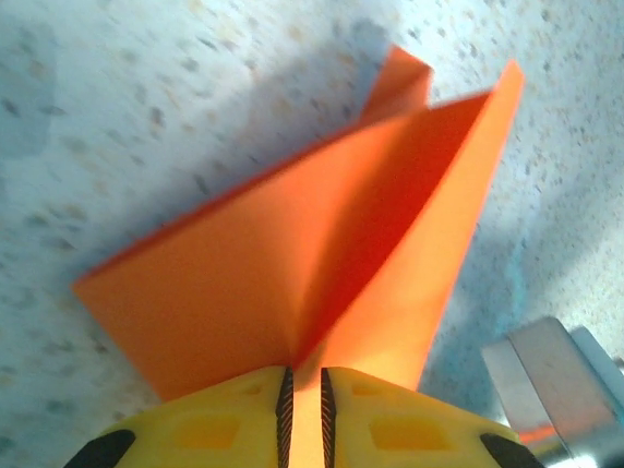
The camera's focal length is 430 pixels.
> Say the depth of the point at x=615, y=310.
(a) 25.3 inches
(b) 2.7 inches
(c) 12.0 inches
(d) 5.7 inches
(c)
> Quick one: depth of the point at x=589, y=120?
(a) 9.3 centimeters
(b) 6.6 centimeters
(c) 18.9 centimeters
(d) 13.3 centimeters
(c)
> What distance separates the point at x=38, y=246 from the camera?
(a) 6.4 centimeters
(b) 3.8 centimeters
(a)
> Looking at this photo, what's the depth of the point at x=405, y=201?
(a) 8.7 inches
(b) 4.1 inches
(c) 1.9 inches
(b)
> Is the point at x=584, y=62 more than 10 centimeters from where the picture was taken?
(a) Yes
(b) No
(a)
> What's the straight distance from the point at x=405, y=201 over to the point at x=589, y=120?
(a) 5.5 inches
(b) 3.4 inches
(a)
